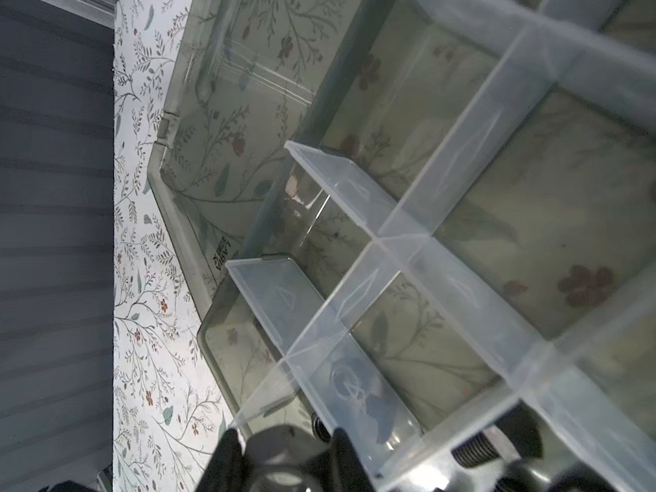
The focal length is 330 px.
Input: Checking: how far is the spot at pixel (42, 302) from my camera right now? [centimetres]
Output: 44.8 centimetres.
Input: What's the depth of the spot at pixel (10, 287) in this frame? [centimetres]
Output: 41.4 centimetres.
Input: What's the depth to the spot at pixel (110, 67)? [centimetres]
Output: 48.2 centimetres.
Input: The spot at pixel (454, 77) closer than 8 centimetres to the lens? Write 1 for yes and 0 for no.
Output: 0
